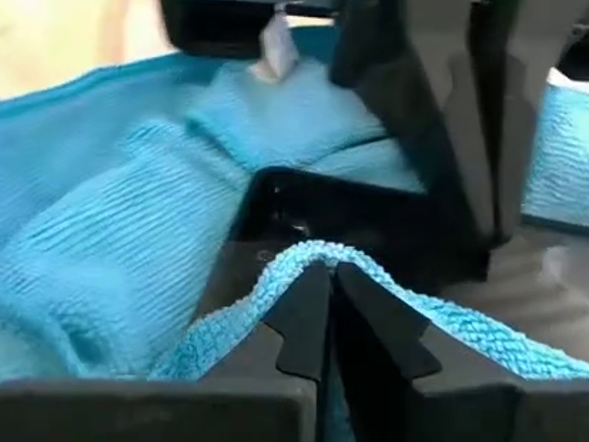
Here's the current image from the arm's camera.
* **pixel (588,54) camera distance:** 0.188 m
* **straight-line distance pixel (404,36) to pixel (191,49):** 0.075 m
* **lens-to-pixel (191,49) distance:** 0.164 m
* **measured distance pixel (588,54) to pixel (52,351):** 0.222 m
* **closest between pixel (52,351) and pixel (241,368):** pixel (241,368)
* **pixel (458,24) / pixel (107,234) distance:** 0.123 m
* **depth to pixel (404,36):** 0.135 m
